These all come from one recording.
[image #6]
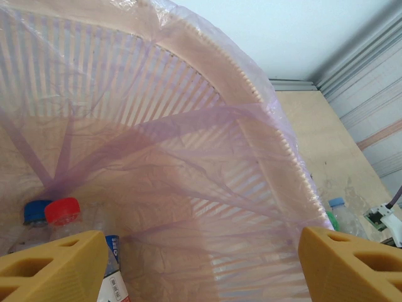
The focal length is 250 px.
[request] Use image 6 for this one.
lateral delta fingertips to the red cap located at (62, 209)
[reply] Left by 0.143 meters.
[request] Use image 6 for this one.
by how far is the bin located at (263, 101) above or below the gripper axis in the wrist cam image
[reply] Up by 0.037 meters.
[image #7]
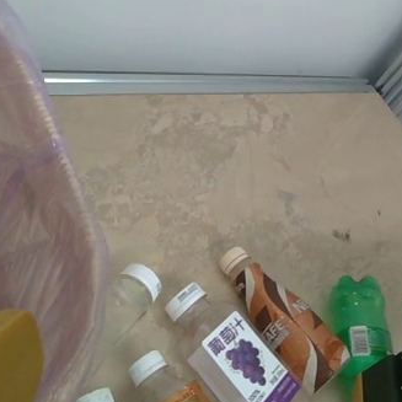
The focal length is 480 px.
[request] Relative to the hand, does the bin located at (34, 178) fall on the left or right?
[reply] Left.
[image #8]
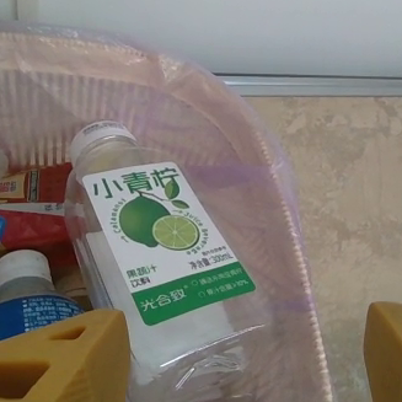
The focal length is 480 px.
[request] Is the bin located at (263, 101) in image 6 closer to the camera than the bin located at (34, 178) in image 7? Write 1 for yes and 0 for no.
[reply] 1
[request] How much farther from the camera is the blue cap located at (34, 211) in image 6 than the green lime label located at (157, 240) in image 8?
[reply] 0.052 meters.
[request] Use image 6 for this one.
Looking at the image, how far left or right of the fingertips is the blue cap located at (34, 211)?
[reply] Left by 0.187 meters.
